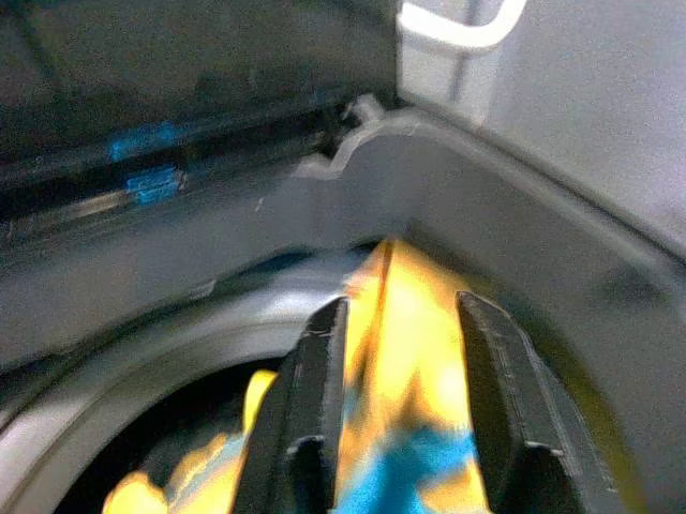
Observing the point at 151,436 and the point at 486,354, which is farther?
the point at 151,436

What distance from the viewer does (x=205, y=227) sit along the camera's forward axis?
0.267 m

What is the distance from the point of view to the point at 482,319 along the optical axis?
90 millimetres

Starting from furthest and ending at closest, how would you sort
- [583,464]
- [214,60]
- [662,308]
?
[214,60]
[662,308]
[583,464]

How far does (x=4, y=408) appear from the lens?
277 millimetres

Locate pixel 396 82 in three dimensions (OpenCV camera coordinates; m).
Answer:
(0.035, -0.122, 0.307)

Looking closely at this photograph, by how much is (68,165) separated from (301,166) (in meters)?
0.129

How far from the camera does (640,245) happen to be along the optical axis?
0.216 metres

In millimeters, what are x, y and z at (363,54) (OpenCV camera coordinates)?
(11, -135, 289)

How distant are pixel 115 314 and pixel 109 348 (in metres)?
0.081

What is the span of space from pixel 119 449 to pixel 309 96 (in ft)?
1.069

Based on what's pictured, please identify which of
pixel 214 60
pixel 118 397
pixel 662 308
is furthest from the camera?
pixel 118 397

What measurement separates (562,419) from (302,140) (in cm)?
24.6

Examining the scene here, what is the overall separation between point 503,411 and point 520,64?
0.692 metres

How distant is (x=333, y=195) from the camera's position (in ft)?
0.971

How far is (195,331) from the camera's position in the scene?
1.191 feet

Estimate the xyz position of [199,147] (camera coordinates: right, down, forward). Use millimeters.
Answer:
(-86, -64, 255)

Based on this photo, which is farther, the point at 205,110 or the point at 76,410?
the point at 76,410

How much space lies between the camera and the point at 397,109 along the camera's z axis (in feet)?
0.983

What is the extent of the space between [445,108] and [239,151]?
0.470ft

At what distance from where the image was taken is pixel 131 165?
0.239m

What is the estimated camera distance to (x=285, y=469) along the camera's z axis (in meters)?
0.065

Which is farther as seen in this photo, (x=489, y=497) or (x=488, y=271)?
(x=488, y=271)
